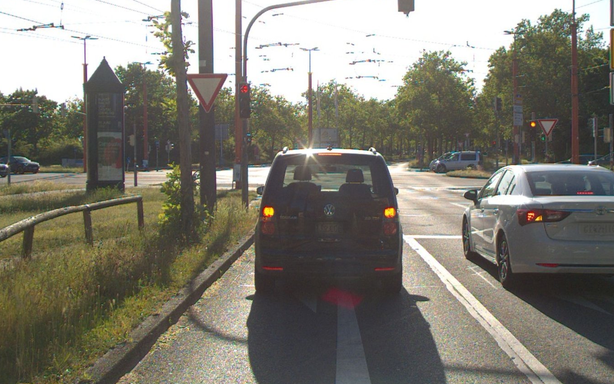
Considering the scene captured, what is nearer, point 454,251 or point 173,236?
point 173,236

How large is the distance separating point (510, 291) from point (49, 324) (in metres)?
5.05

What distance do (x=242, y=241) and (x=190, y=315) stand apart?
5.34 m

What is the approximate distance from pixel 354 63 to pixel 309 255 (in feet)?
76.3

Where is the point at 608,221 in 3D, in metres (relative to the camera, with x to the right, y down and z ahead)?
(3.36, 0.31, 8.06)

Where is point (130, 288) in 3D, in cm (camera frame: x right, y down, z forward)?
(-180, 93, 761)

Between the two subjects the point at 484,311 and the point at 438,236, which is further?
the point at 438,236

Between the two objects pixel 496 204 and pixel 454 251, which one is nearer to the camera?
pixel 496 204

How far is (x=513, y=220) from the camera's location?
28.7ft

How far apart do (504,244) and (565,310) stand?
1.85m

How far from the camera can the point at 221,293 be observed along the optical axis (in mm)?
8570

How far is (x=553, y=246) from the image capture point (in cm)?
808

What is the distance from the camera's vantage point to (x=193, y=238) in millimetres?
11881

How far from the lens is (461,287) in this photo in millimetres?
8801

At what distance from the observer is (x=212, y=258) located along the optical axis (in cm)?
1028

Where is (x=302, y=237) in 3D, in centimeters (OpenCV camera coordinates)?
(-5, 48, 811)

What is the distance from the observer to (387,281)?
8589mm

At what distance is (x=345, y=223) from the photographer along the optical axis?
8.04m

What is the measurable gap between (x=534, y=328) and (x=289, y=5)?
1242 cm

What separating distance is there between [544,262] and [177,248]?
182 inches

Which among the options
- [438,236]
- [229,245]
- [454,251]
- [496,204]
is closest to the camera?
[496,204]

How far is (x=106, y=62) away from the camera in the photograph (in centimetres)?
3059

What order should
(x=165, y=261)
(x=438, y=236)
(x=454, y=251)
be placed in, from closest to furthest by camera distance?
(x=165, y=261) < (x=454, y=251) < (x=438, y=236)
